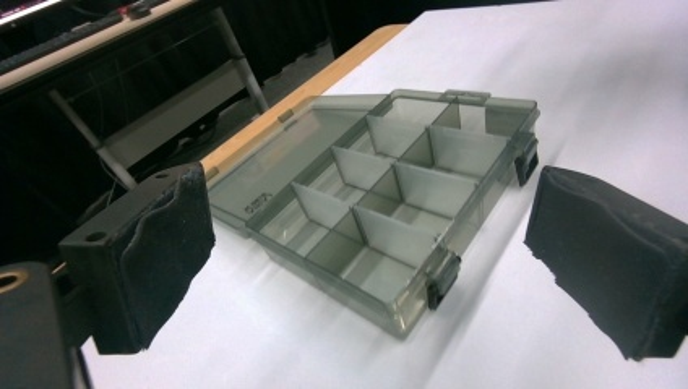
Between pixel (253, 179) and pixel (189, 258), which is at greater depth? Looking at pixel (253, 179) and pixel (189, 258), the one further back is pixel (253, 179).
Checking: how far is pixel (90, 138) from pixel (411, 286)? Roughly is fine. Pixel (90, 138) and pixel (411, 286) are 157 cm apart.
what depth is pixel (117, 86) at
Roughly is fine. From where the picture was taken, pixel (117, 86) is about 149 cm away.
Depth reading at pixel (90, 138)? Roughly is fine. In this image, the depth of pixel (90, 138) is roughly 135 cm.
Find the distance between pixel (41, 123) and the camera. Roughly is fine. Pixel (41, 123) is at a depth of 156 cm.
